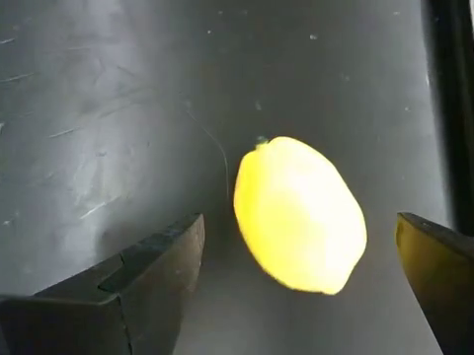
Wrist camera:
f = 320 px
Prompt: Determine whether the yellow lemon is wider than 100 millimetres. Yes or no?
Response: No

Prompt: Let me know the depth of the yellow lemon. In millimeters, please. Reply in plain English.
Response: 126 millimetres from the camera.

